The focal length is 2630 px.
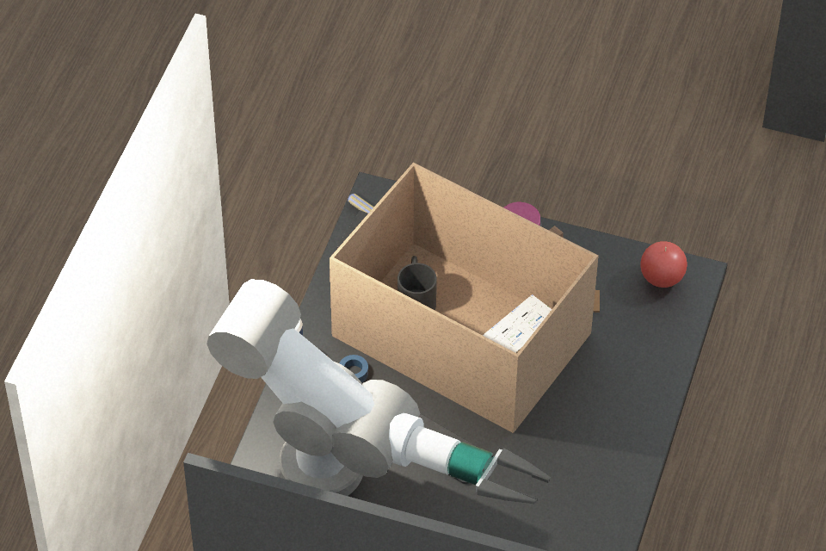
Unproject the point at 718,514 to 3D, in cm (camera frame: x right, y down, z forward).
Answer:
(60.8, 47.5, 523.0)

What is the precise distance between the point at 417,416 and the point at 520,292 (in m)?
0.455

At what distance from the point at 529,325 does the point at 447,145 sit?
4.281ft

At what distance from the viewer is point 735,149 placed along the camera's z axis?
5.830 meters

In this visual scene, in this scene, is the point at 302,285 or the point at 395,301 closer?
the point at 395,301

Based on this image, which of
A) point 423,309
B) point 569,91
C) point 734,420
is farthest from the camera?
point 569,91

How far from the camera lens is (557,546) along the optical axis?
4397 millimetres

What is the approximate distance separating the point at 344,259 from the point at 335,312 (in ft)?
0.372

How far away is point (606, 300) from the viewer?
4.720m

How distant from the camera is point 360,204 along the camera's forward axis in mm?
4835

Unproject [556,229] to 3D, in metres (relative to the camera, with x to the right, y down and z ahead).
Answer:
(0.261, -0.084, 4.794)

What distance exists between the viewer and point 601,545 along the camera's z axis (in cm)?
439.8

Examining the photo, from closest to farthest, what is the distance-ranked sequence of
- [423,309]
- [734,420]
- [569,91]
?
1. [423,309]
2. [734,420]
3. [569,91]

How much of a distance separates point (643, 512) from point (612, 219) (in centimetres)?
136.9

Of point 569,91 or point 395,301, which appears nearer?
point 395,301

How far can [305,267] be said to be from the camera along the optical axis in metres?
5.617

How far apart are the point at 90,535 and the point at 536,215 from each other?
1.011 m

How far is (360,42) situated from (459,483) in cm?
179.9

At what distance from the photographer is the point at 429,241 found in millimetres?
4762

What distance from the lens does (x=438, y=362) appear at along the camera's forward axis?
4524 millimetres

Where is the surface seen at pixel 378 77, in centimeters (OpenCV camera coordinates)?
(-7.9, -44.7, 595.9)

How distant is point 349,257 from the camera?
4561 millimetres
